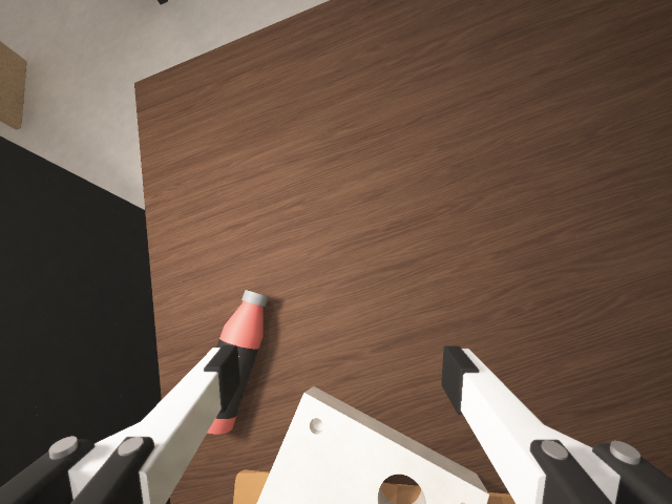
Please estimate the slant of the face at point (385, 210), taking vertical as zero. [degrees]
90
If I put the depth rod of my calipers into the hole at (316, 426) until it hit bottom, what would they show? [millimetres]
12
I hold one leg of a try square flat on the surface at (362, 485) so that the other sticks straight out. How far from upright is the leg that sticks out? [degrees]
0
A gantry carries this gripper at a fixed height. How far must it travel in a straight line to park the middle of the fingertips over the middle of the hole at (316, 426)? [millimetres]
96
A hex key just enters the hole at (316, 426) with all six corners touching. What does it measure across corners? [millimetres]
15
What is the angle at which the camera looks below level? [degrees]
71
